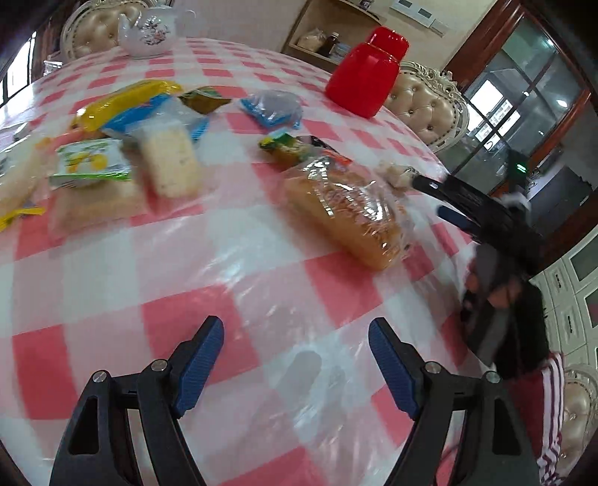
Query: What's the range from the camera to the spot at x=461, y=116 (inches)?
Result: 28.6 inches.
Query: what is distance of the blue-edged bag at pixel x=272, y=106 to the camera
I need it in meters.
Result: 0.238 meters.
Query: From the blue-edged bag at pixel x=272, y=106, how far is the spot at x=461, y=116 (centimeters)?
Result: 107.7 centimeters.
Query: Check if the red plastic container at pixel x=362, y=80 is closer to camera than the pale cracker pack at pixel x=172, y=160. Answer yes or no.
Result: No.
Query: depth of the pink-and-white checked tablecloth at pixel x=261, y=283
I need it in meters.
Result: 0.146 meters.
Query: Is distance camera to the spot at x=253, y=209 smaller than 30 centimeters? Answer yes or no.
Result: Yes.
